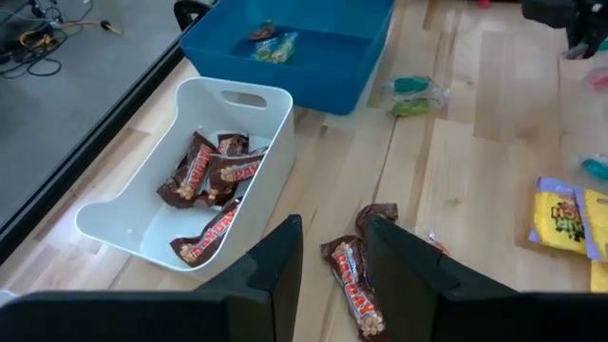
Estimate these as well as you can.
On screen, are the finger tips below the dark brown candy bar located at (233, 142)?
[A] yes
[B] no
A

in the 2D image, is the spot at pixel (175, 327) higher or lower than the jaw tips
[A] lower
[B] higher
A

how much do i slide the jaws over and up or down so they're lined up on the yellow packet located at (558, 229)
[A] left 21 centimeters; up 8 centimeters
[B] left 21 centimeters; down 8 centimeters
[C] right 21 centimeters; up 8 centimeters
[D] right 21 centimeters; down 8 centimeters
D

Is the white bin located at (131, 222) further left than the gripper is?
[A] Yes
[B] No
A

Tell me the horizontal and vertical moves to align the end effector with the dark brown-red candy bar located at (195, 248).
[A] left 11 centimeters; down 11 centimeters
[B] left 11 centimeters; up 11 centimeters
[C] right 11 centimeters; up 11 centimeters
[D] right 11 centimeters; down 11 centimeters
A

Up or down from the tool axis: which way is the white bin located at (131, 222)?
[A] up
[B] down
B

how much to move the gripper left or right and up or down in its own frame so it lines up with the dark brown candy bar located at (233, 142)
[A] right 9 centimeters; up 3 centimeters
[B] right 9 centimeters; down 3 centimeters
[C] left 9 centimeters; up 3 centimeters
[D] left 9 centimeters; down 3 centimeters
D

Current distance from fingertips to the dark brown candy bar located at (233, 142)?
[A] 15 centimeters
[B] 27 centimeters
B

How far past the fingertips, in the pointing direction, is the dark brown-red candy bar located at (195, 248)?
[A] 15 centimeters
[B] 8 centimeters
A

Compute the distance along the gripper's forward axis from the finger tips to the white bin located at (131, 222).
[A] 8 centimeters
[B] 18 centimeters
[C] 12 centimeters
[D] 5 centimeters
B

